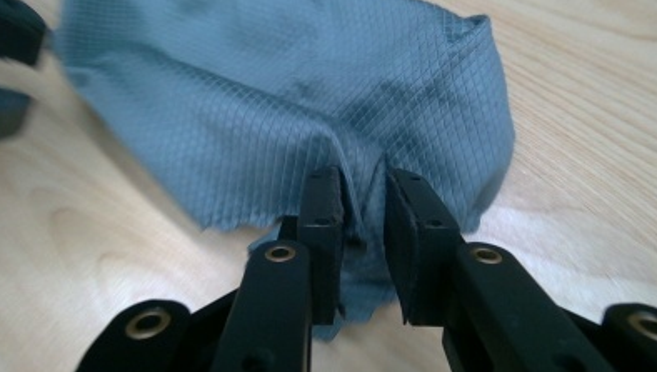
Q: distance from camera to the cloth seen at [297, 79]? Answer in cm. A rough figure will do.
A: Maybe 15 cm.
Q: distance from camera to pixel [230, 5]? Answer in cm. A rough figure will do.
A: Maybe 17 cm.
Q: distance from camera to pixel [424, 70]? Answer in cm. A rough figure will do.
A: Maybe 12 cm.
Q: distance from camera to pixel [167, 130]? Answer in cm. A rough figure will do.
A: Maybe 12 cm.
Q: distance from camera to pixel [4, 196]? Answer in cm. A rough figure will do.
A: Maybe 15 cm.
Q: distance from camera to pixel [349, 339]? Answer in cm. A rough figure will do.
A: Maybe 13 cm.
